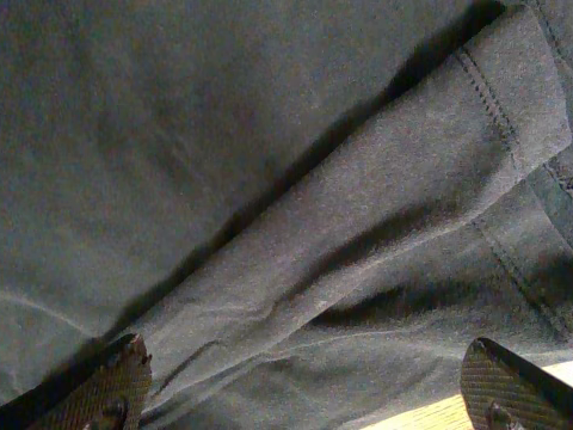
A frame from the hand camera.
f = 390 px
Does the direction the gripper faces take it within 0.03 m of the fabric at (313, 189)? yes
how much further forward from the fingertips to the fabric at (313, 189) around 0.076 m
